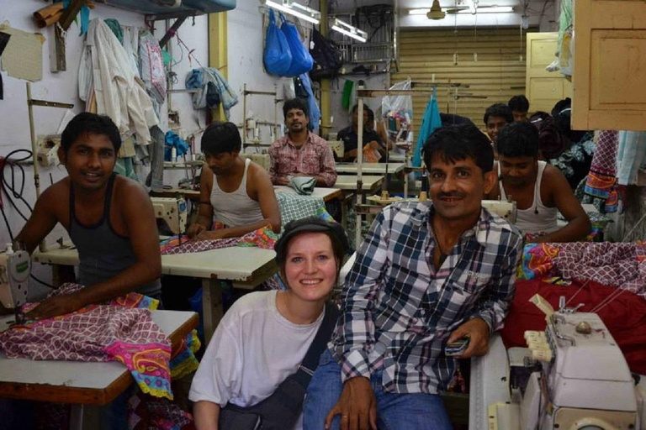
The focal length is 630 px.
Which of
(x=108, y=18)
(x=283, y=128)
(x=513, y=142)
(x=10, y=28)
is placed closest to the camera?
(x=513, y=142)

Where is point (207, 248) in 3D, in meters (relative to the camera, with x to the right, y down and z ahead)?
(-0.58, 0.17, 3.17)

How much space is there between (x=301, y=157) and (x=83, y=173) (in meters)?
3.41

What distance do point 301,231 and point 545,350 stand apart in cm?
81

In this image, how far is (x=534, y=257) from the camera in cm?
224

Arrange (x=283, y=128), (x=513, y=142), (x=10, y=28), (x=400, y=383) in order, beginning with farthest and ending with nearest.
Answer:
(x=283, y=128) → (x=10, y=28) → (x=513, y=142) → (x=400, y=383)

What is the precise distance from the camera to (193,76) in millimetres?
5816

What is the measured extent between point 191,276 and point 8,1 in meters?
2.00

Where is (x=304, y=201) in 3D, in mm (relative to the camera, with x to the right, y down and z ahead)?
(-126, -92, 4152)

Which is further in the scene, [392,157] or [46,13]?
[392,157]

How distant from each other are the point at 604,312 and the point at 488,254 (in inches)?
13.9

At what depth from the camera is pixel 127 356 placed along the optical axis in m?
1.71

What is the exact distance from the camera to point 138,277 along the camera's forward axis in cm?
229

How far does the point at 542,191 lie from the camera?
9.96 feet

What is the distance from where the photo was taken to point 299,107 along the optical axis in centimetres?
559

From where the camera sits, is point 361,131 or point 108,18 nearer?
point 361,131

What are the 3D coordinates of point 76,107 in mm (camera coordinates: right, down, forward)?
(-1650, -719, 4199)

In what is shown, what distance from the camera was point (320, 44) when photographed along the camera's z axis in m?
9.48

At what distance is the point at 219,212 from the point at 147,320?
1814 mm

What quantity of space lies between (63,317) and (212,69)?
172 inches

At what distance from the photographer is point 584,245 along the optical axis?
2.28m

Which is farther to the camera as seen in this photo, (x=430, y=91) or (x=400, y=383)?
(x=430, y=91)

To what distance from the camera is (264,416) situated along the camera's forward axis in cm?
168
